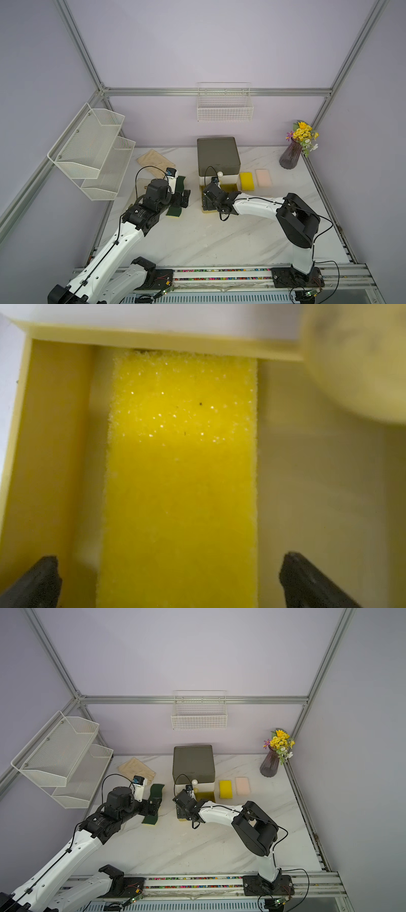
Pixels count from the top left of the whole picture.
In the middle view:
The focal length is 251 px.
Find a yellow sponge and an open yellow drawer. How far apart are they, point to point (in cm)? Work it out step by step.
Yellow sponge: pixel (182, 486), depth ≈ 11.3 cm
Open yellow drawer: pixel (42, 439), depth ≈ 10.4 cm
Offset across the image ≈ 6.2 cm
Depth offset = 11.3 − 10.4 = 0.9 cm
Total distance = √(offset across the image² + depth offset²) = √(6.2² + 0.9²) = 6.3 cm
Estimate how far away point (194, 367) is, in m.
0.120
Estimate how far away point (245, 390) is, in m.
0.117
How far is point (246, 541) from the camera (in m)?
0.107
